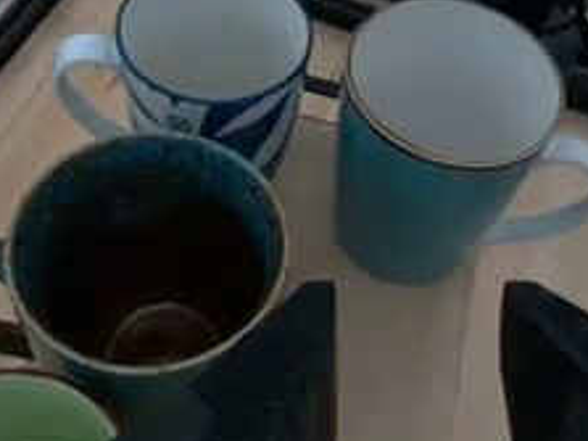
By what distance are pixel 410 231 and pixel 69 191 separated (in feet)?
0.48

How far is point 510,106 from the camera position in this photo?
351mm

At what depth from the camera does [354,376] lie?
16.03 inches

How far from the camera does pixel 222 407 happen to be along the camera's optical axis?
0.07 m

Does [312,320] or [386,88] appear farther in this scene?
[386,88]

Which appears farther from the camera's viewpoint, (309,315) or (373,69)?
(373,69)

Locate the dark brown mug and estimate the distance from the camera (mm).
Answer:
(138, 268), 377 mm

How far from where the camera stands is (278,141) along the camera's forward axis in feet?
1.31

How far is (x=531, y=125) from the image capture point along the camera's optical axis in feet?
1.14

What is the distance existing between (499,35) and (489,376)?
0.904 feet

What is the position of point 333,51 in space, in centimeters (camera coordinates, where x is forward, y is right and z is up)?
(71.6, 3.5, 14.3)

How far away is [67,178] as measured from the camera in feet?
1.08

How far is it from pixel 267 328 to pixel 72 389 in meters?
0.21

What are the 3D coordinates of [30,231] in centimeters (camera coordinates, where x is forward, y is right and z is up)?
(31.6, -9.4, -0.3)

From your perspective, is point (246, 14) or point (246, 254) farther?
point (246, 14)

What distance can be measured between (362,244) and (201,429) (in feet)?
1.15

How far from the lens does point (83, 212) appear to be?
0.34 metres

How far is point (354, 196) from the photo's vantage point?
0.39 meters
